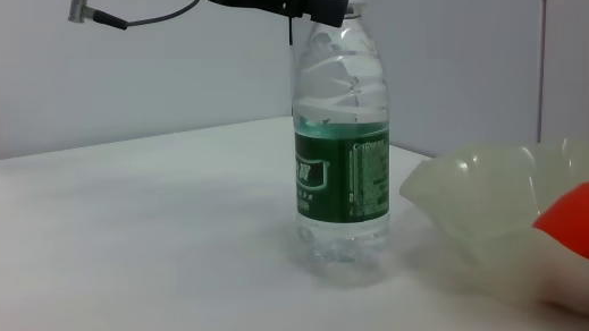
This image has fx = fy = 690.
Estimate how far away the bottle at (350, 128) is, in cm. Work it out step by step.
Physical span: about 5.7 cm
Endpoints: (296, 130), (387, 128)
Apparent span = sqrt((387 - 296)^2 + (130 - 128)^2) = 91 px
Depth = focal length * physical span / apparent span = 690 * 5.7 / 91 = 43.2 cm
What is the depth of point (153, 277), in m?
0.438
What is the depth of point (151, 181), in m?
0.636
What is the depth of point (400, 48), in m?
0.737
